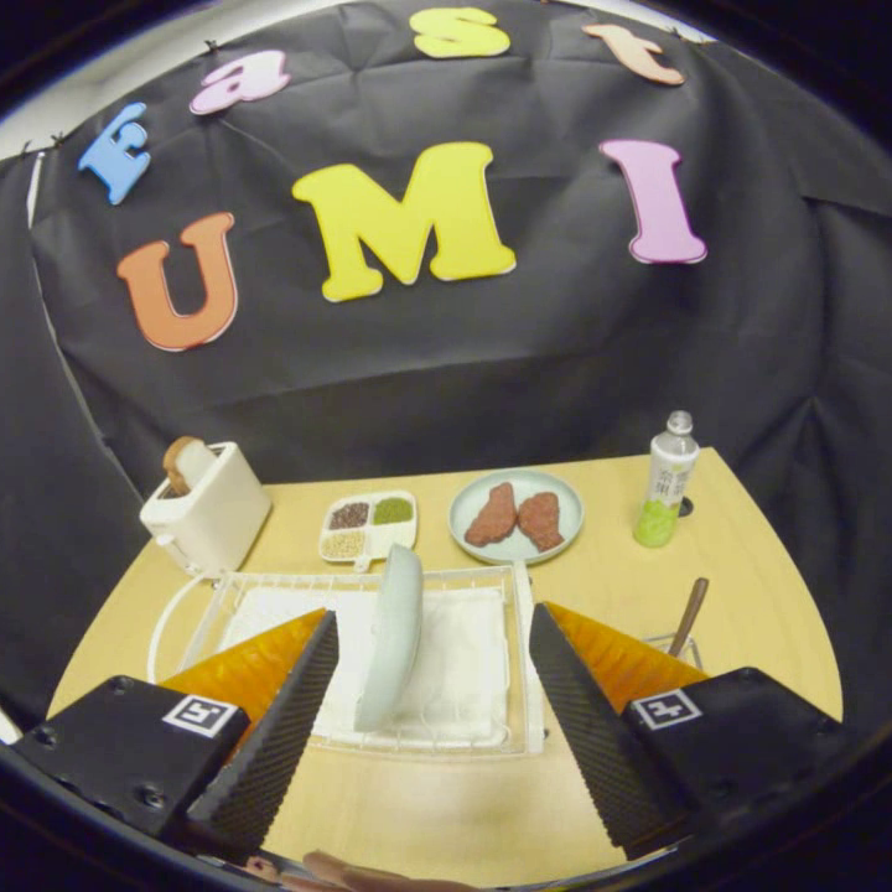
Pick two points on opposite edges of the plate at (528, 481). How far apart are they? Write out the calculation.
Physical size ≈ 19.7 cm
Edge pixels: (449, 517), (582, 517)
Size in pixels = 582 − 449 = 133 px
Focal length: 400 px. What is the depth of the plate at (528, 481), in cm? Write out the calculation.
Depth = focal length × physical size / size in pixels = 400 × 19.7 / 133 = 59.2 cm
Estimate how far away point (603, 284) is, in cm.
57.1
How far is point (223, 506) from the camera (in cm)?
53.9
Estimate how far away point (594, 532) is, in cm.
53.0
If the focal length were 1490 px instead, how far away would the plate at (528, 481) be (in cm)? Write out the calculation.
Depth = focal length × physical size / size in pixels = 1490 × 19.7 / 133 = 220.7 cm
